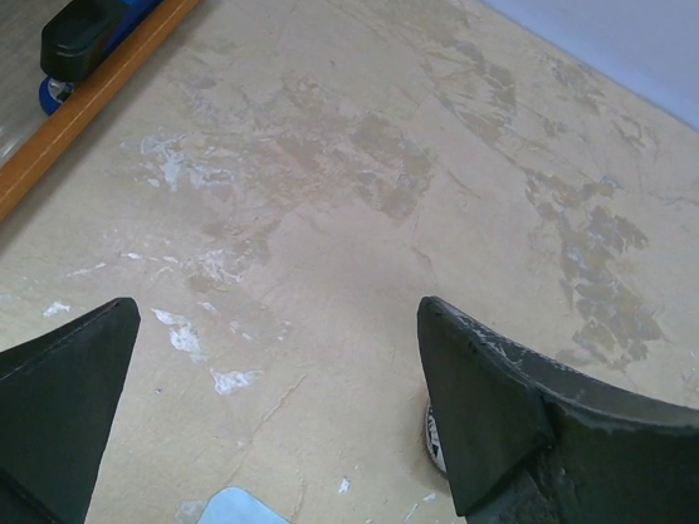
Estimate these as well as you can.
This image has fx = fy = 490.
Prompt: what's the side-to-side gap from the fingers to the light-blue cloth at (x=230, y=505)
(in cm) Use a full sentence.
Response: The off-center distance of the light-blue cloth at (x=230, y=505) from the gripper centerline is 3.0 cm left.

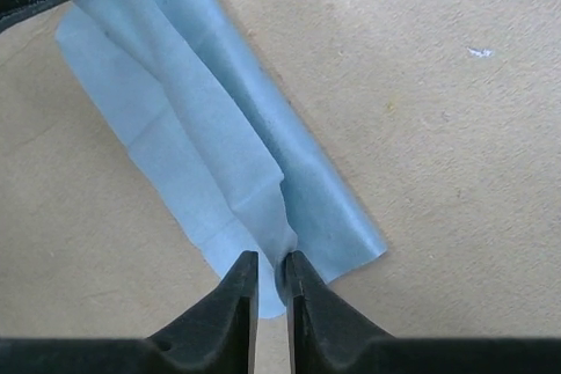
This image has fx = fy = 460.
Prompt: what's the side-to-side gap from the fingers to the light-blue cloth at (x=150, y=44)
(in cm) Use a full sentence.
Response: The off-center distance of the light-blue cloth from the gripper centerline is 4.0 cm left.

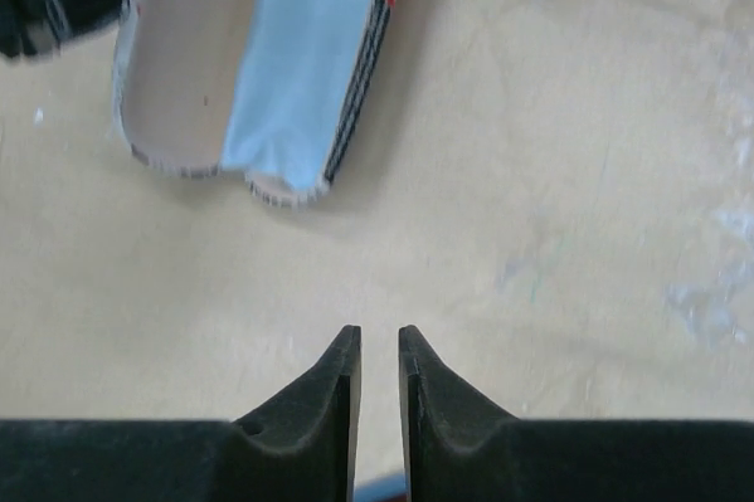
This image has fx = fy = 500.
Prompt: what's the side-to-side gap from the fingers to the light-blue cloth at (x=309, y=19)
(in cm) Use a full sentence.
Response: The off-center distance of the light-blue cloth at (x=309, y=19) from the gripper centerline is 3.1 cm left.

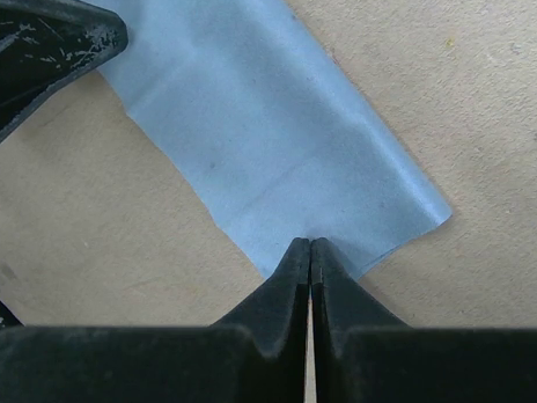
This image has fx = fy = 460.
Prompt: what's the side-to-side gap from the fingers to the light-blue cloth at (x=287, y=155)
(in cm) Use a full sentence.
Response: The off-center distance of the light-blue cloth from the gripper centerline is 0.7 cm left.

